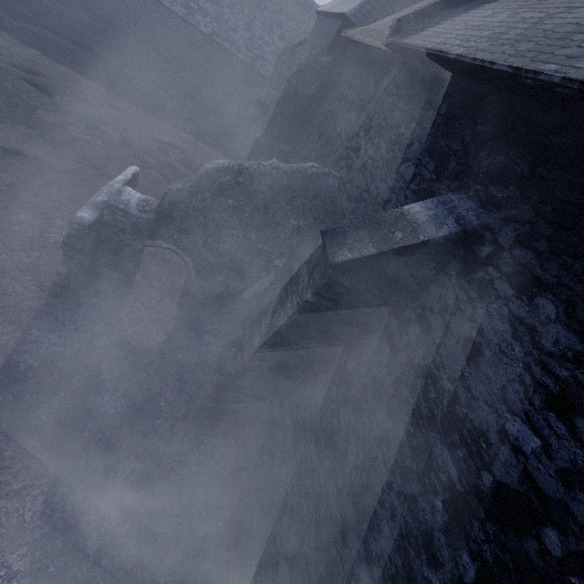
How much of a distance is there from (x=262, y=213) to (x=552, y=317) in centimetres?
527

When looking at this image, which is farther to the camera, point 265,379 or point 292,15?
point 292,15

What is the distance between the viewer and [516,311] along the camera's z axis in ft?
7.61

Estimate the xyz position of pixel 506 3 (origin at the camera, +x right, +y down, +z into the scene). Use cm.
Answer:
(315, -423, 428)

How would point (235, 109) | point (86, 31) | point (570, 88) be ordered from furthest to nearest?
point (235, 109) > point (86, 31) > point (570, 88)

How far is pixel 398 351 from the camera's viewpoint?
320cm

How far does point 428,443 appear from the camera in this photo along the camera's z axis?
2.56 m

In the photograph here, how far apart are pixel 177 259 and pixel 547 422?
870cm

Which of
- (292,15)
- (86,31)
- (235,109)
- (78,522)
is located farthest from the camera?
(292,15)

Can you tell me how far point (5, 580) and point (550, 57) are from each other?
796cm

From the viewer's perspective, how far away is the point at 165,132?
13891mm

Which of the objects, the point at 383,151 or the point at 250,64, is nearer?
the point at 383,151

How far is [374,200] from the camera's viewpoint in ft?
15.2

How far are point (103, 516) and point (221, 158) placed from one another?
15207 mm

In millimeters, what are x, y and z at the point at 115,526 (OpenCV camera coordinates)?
(-2634, 3491, 4355)

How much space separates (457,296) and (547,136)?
5.19ft

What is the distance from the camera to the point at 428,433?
259 cm

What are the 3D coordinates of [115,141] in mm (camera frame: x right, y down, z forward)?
(-6708, -5703, 11094)

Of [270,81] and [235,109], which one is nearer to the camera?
[270,81]

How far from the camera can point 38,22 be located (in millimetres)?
14430

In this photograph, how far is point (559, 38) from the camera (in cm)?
269

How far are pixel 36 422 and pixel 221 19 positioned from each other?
2883cm

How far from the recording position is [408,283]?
3.22m
